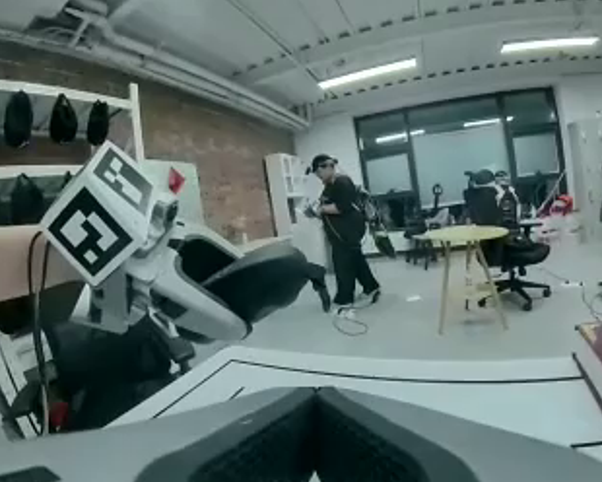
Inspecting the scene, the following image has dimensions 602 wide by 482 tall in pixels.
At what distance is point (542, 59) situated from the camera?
3243 millimetres

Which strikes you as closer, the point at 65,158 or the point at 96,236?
the point at 96,236

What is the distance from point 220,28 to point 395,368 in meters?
3.234

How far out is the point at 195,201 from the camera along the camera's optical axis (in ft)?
7.227

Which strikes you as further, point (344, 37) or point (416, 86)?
point (416, 86)

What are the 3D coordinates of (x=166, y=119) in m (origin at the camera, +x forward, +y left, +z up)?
(2.789, 1.398, 1.244)

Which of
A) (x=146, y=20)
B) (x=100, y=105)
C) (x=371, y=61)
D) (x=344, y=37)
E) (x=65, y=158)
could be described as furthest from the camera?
(x=371, y=61)

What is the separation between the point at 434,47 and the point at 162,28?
3.209 meters

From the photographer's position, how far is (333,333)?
7.706 feet

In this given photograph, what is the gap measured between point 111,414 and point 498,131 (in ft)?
17.826

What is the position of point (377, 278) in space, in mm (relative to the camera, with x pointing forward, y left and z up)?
(3660, -981, -488)

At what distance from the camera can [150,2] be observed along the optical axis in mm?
1901

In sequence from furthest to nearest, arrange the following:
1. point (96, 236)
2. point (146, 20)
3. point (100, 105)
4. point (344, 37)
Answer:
point (344, 37) → point (146, 20) → point (100, 105) → point (96, 236)

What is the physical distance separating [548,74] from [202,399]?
5701 millimetres

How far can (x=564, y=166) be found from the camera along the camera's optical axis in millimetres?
3614

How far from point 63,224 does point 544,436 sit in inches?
17.71

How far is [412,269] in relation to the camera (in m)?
3.767

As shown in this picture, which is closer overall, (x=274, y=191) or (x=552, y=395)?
(x=552, y=395)

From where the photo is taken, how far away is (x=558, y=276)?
2359mm

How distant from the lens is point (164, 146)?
275.4cm

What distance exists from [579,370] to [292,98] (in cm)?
484.5

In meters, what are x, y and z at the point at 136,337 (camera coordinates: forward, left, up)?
(1.135, 0.698, -0.402)

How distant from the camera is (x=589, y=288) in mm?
1916
